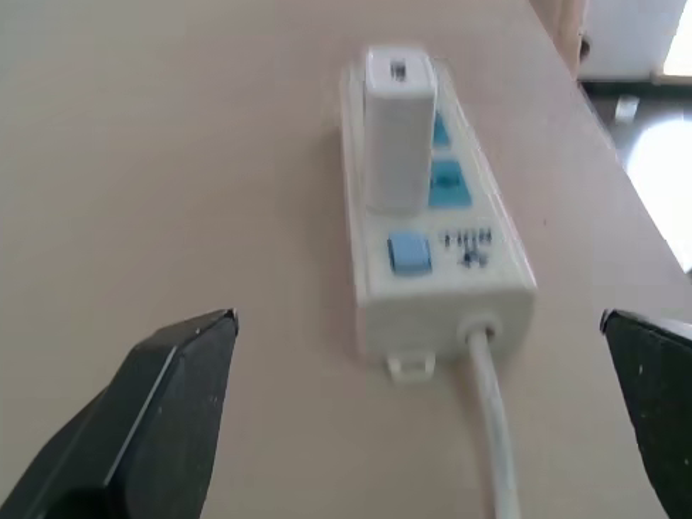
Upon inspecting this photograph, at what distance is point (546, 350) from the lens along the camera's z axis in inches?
7.56

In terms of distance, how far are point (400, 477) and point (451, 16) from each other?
387 millimetres

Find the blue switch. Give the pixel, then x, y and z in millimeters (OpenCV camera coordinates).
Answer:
(406, 250), at (19, -3, 177)

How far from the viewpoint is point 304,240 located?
0.782 ft

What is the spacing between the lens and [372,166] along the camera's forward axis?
18.3 cm

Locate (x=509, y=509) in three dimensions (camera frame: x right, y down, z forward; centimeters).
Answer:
(4.4, 6.7, 14.5)

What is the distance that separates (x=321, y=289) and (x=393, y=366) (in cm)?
4.7

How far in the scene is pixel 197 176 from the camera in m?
0.274

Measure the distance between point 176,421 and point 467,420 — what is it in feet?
0.392

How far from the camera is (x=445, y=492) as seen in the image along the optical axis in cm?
15.4

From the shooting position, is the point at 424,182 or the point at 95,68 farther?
the point at 95,68

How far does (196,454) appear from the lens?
0.079 meters

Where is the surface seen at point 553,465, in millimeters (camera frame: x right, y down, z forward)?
(61, 61, 159)

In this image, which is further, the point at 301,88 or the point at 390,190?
the point at 301,88

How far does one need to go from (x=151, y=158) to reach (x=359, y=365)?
165 mm

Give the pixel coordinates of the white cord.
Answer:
[497,441]

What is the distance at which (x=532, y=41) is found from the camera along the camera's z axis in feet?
1.331

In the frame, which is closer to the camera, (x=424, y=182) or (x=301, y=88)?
(x=424, y=182)

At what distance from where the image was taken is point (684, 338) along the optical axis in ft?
0.258
